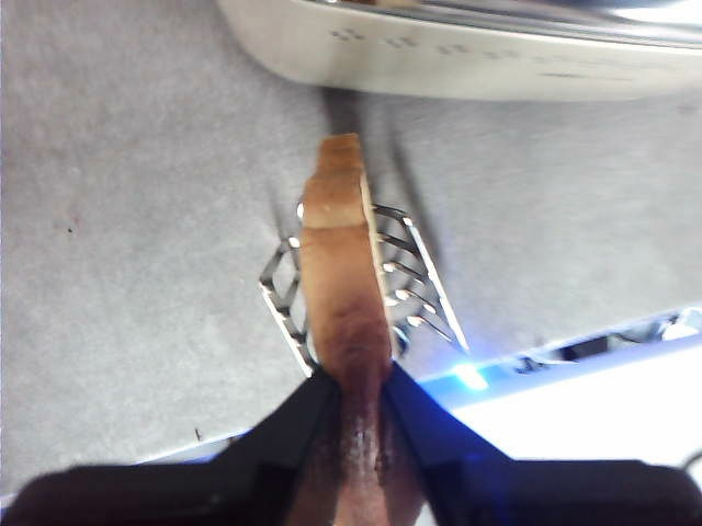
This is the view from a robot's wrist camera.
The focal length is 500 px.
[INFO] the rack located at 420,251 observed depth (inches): 11.5
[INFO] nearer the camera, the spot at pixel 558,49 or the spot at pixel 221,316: spot at pixel 558,49
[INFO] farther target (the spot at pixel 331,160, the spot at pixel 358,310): spot at pixel 331,160
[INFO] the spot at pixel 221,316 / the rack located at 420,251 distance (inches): 4.8
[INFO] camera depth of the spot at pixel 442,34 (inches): 4.6
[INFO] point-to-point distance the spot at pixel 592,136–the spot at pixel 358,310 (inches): 9.7
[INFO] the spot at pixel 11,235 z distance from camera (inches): 10.2
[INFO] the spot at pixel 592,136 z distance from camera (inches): 11.5
